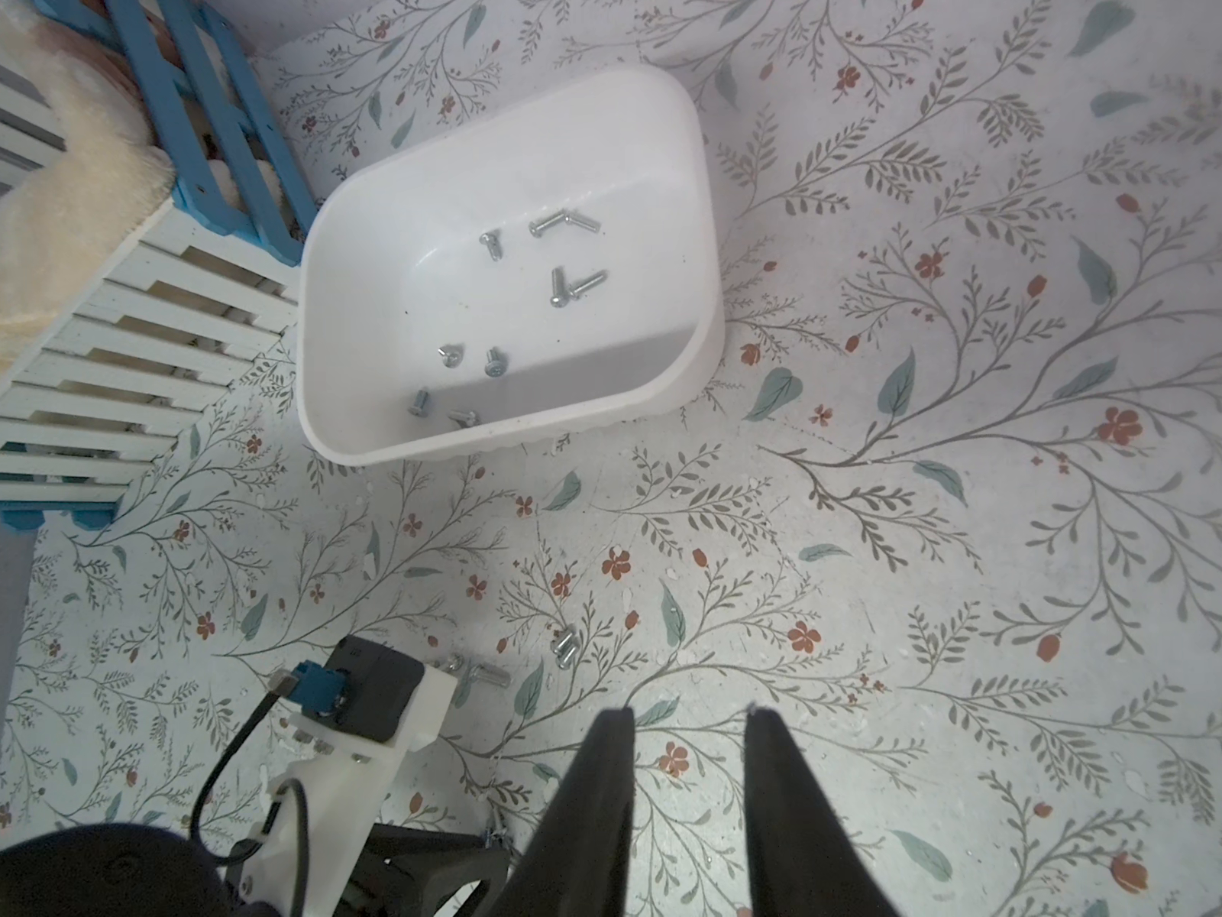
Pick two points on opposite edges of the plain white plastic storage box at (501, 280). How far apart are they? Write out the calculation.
True size ≈ 17.0 cm
Edge pixels: (468, 123), (535, 440)
Size in the image = √((535 − 468)² + (440 − 123)²) = 324 px
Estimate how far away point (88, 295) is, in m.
0.30
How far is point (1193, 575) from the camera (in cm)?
21.0
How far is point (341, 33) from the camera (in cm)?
43.0
